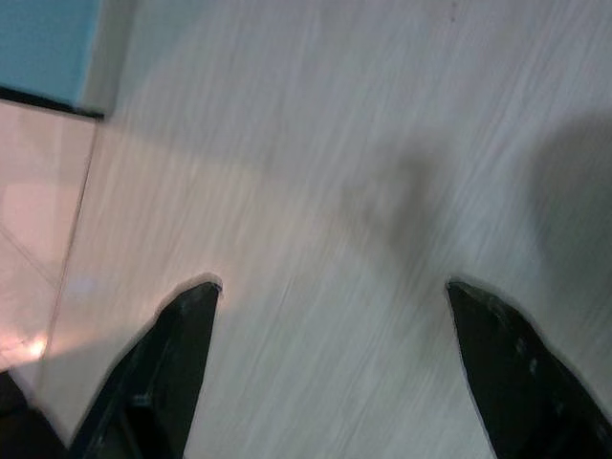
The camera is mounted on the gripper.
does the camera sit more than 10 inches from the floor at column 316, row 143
yes
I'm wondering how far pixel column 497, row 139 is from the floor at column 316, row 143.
9.1 inches
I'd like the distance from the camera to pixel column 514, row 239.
16.4 inches
